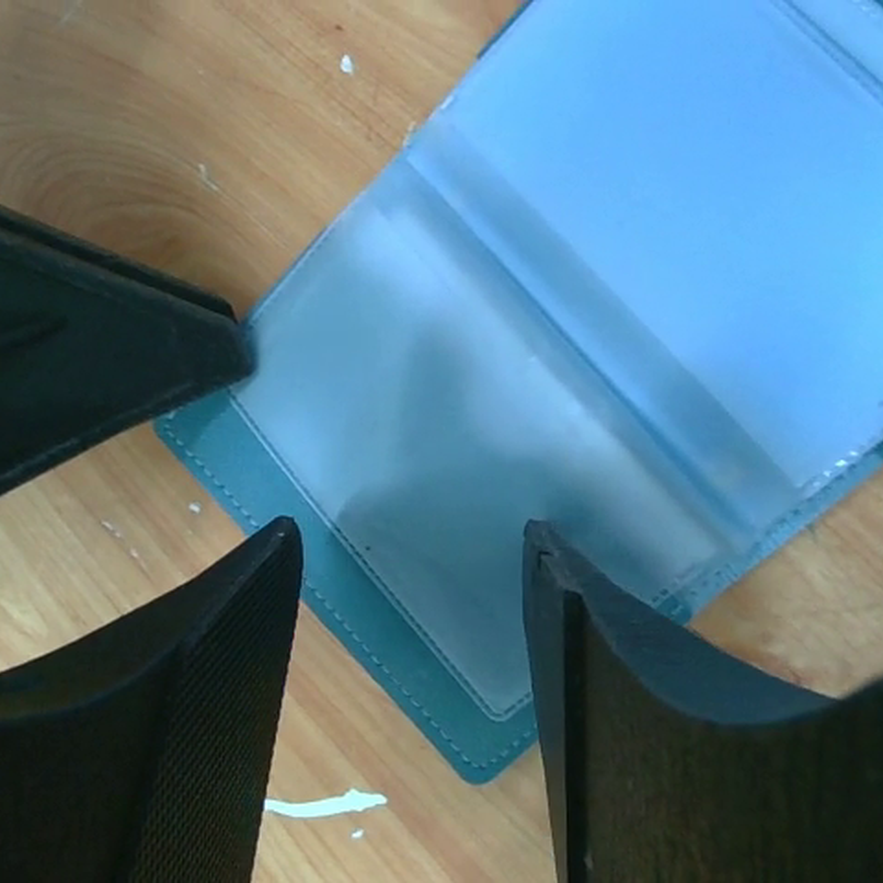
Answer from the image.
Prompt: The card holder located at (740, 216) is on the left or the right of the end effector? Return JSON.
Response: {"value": "right"}

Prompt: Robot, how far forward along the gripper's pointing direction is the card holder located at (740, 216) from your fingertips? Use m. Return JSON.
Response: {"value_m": 0.039}

